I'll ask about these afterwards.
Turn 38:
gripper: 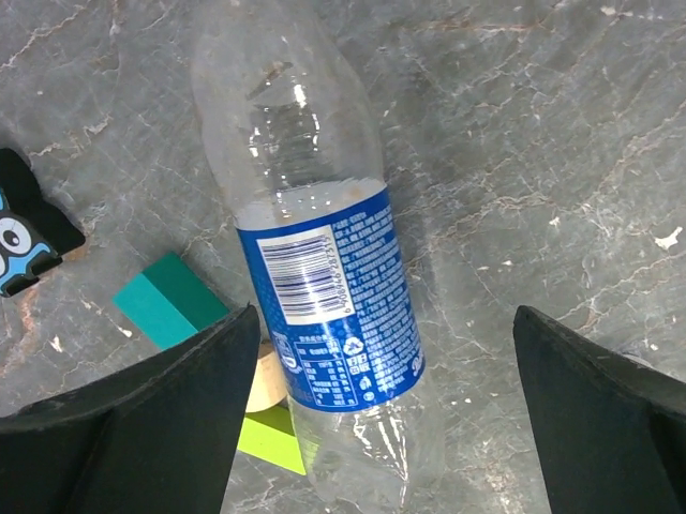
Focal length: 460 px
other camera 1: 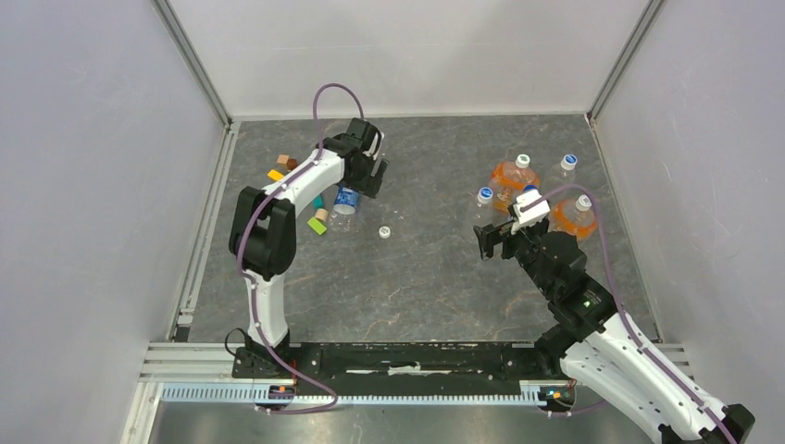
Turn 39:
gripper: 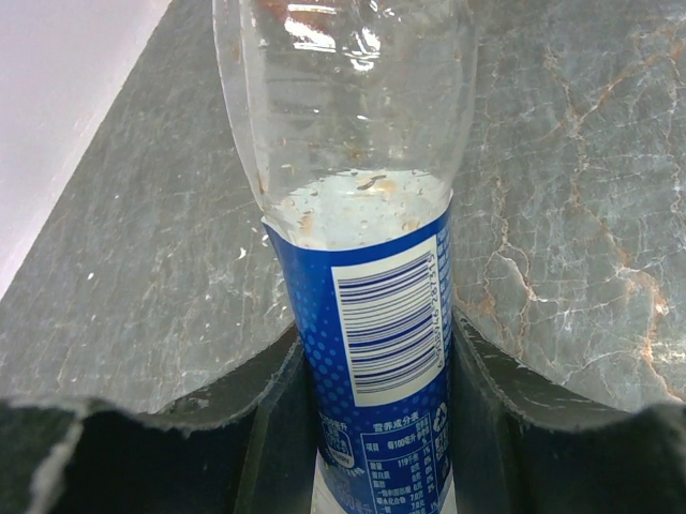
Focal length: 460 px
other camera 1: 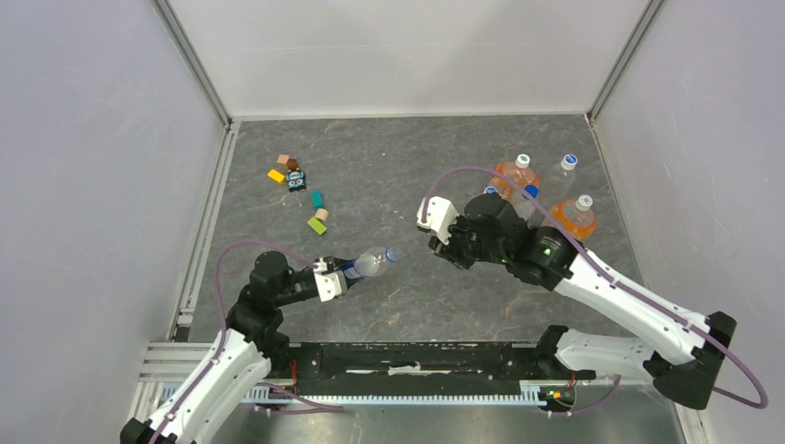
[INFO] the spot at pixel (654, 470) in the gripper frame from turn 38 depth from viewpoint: 0.066 m
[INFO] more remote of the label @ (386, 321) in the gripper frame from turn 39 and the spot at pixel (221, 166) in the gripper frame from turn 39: the spot at pixel (221, 166) in the gripper frame from turn 39
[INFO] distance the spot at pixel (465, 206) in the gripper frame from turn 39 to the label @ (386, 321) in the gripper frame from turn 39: 0.233 m
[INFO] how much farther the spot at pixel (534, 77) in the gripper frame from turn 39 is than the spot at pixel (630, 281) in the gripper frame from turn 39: 0.090 m
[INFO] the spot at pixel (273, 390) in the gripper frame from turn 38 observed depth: 0.240 m
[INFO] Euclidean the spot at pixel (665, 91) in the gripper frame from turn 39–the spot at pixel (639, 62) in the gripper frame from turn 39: 0.031 m
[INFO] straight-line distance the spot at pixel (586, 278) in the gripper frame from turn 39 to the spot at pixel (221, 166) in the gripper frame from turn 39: 0.354 m
